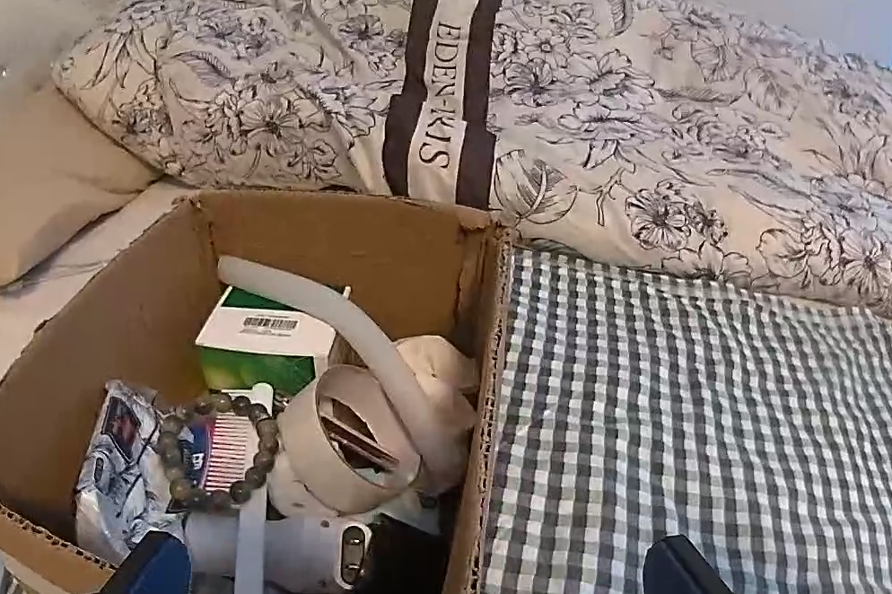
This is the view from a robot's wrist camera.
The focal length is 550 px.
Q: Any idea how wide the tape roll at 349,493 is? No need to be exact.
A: approx. 77 mm
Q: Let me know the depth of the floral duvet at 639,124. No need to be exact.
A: approx. 634 mm
